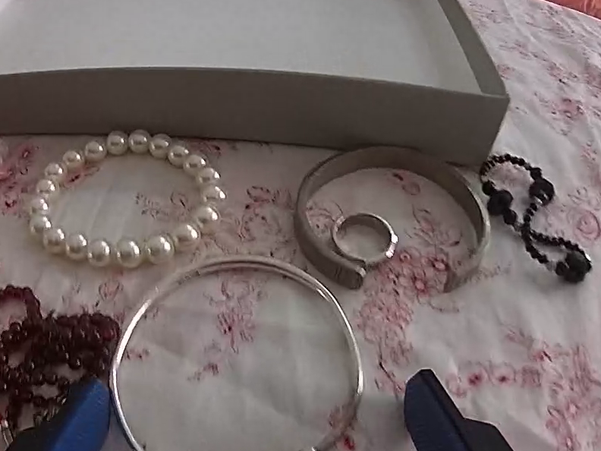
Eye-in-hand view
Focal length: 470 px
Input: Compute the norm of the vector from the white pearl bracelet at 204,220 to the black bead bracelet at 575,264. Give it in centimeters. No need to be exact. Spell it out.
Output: Thirteen centimetres
